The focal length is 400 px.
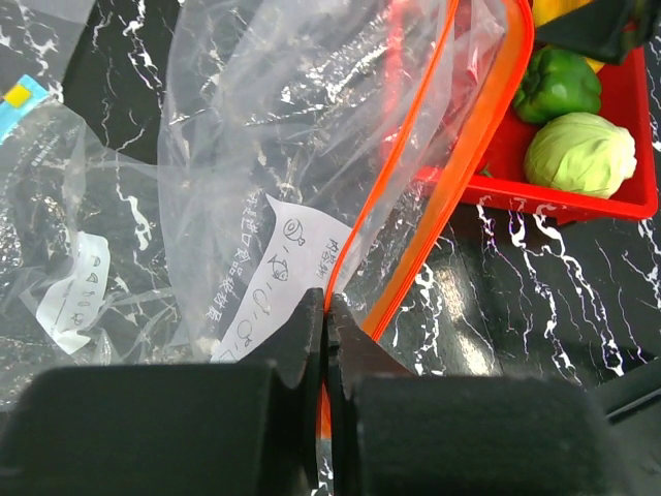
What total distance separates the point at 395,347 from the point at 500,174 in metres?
0.230

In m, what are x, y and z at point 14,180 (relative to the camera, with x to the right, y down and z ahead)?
(-0.278, -0.063, 0.349)

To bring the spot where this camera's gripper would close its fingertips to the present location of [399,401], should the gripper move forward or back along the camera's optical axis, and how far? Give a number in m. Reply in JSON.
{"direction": "back", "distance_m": 0.110}

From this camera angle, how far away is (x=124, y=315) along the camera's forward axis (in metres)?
0.348

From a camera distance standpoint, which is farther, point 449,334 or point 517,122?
point 517,122

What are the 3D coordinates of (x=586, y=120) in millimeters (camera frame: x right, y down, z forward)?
(252, -130, 395)

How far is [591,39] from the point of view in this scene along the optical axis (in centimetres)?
38.0

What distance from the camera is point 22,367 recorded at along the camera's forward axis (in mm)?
317

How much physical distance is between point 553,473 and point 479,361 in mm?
414

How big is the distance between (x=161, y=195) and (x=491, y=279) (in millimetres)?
345

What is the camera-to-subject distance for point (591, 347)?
17.37 inches

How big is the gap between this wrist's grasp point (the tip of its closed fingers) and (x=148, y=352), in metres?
0.261

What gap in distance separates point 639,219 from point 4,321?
1.916ft

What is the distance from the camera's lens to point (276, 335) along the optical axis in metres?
0.103

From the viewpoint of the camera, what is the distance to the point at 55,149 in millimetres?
363

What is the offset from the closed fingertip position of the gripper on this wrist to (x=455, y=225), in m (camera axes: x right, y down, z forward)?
(0.136, -0.047, 0.286)

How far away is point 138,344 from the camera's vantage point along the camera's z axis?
13.62 inches

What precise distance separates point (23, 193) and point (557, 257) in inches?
21.27

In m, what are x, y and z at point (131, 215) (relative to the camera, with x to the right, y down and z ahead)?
(-0.183, -0.033, 0.366)

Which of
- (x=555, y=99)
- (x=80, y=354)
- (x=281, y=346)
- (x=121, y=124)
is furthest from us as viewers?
(x=555, y=99)

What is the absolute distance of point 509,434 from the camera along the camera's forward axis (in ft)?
0.105

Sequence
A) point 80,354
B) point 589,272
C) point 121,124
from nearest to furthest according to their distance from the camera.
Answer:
point 80,354, point 121,124, point 589,272

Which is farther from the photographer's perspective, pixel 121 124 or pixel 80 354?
pixel 121 124

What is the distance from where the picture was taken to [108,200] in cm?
36.3

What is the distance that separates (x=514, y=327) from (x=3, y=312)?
0.472 metres

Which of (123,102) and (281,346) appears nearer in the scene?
(281,346)

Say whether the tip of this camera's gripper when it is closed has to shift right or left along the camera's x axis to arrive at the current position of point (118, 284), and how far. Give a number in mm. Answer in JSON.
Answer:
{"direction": "left", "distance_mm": 186}
